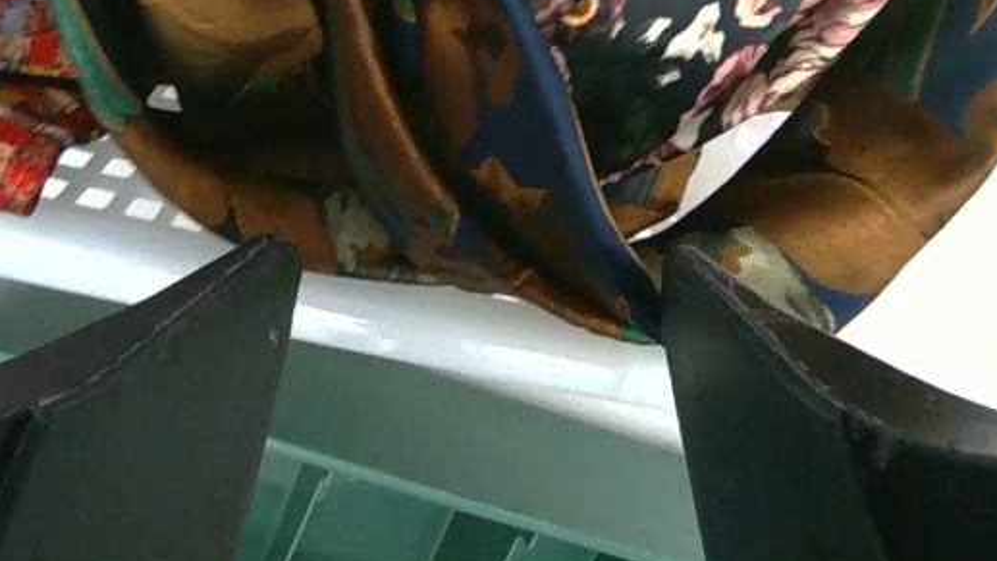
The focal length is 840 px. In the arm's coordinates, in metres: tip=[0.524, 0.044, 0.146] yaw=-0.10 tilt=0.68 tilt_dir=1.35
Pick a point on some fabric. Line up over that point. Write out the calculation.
Fabric: pixel (402, 130)
Where the gripper would land: (471, 241)
Error right in the image ≈ -0.012 m
Error up in the image ≈ 0.022 m
Image right, in the arm's axes = (cos(yaw), sin(yaw)) = (cos(-0.10), sin(-0.10)) = (0.995, -0.100)
Image up, in the arm's axes = (-sin(yaw), cos(yaw)) = (0.100, 0.995)
Move = error right × image right + error up × image up = -0.012 × (0.995, -0.100) + 0.022 × (0.100, 0.995) = (-0.010, 0.023) m
New position = tip + move = (0.524, 0.044) + (-0.010, 0.023) = (0.514, 0.067) m
Distance to move = √((-0.010)² + 0.023²) = 0.025 m
Lined up to begin with (within 0.02 m)? 0.025 ≥ 0.02, so no
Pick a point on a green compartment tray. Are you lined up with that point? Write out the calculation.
Green compartment tray: pixel (367, 544)
Where the gripper would land: (471, 241)
Error right in the image ≈ -0.034 m
Error up in the image ≈ -0.159 m
Image right, in the arm's axes = (cos(yaw), sin(yaw)) = (cos(-0.10), sin(-0.10)) = (0.995, -0.100)
Image up, in the arm's axes = (-sin(yaw), cos(yaw)) = (0.100, 0.995)
Move = error right × image right + error up × image up = -0.034 × (0.995, -0.100) + (-0.159) × (0.100, 0.995) = (-0.050, -0.155) m
New position = tip + move = (0.524, 0.044) + (-0.050, -0.155) = (0.474, -0.111) m
Distance to move = √((-0.050)² + (-0.155)²) = 0.163 m
Lined up (within 0.02 m)? 0.163 ≥ 0.02, so no
